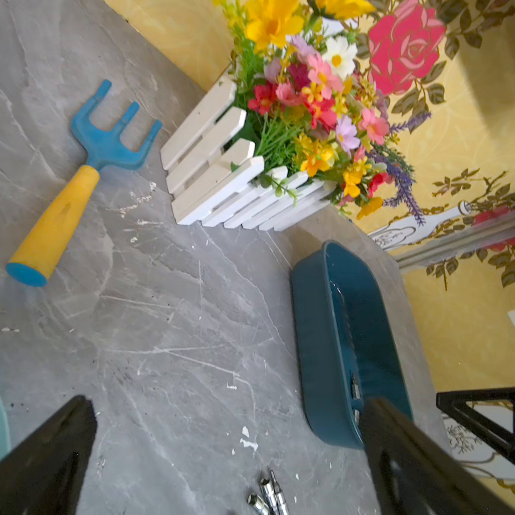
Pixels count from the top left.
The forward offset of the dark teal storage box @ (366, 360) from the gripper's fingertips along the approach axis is 10.1 inches.
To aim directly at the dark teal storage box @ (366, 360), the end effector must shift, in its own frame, down.
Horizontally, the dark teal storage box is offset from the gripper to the right.
